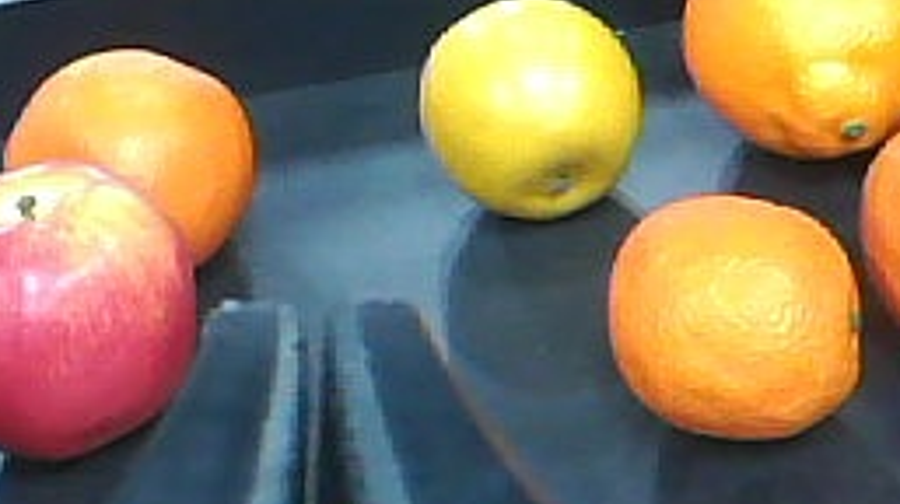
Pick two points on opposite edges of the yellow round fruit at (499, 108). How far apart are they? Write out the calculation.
Real size: about 8.2 cm
Endpoints: (421, 108), (642, 108)
Size in pixels = 642 - 421 = 221 px
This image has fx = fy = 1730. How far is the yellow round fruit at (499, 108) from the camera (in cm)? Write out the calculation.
Depth = focal length * real size / size in pixels = 1730 * 8.2 / 221 = 64.2 cm
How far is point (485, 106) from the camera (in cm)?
63.4
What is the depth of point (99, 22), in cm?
80.1
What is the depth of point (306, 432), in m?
0.10
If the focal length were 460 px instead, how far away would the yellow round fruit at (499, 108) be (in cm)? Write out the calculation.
Depth = focal length * real size / size in pixels = 460 * 8.2 / 221 = 17.1 cm
